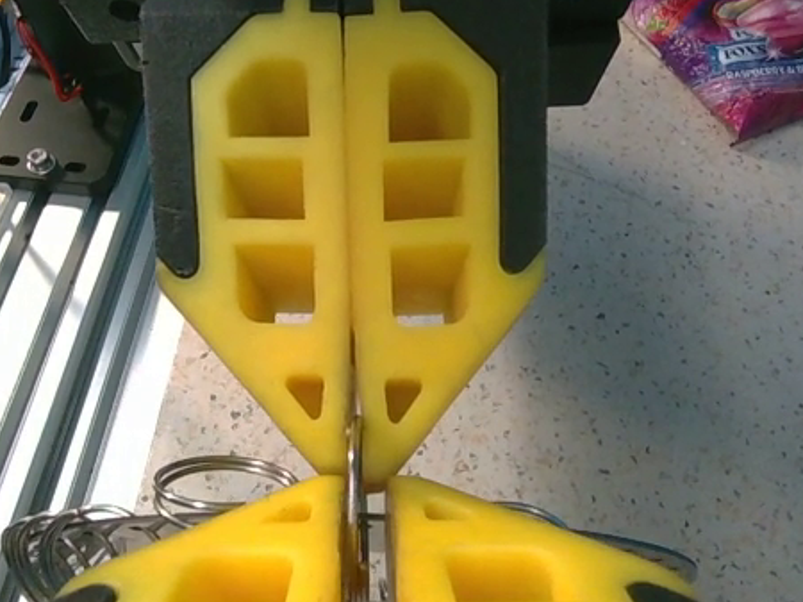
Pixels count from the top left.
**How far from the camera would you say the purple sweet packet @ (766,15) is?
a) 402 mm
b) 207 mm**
a

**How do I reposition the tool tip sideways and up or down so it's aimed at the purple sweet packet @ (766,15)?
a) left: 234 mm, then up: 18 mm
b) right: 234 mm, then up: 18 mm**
b

